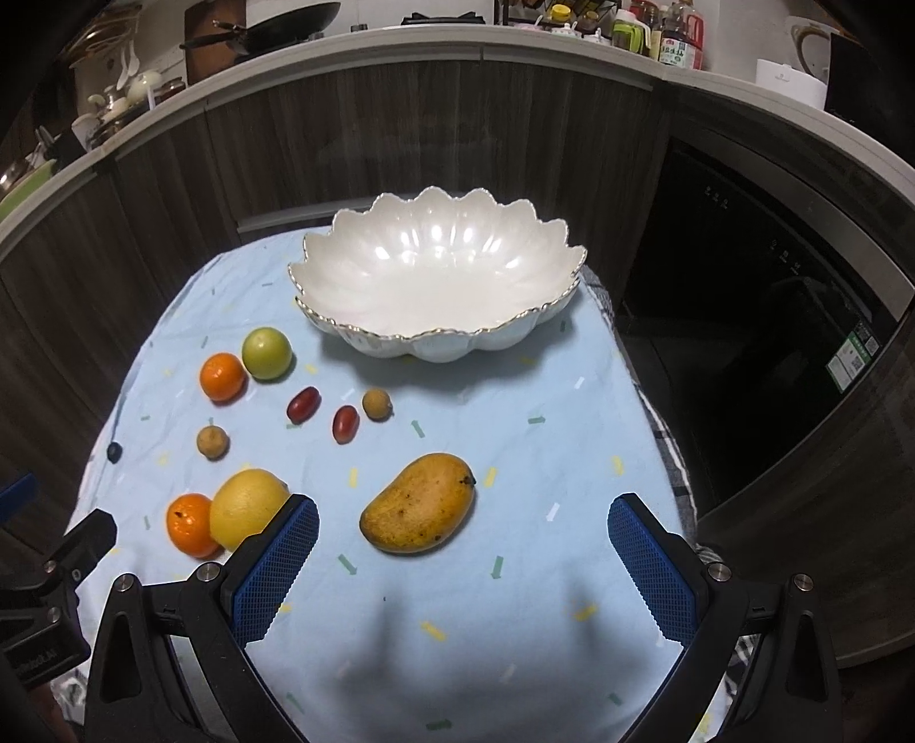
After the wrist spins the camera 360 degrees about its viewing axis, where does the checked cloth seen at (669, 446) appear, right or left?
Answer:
right
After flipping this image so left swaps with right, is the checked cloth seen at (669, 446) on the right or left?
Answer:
left
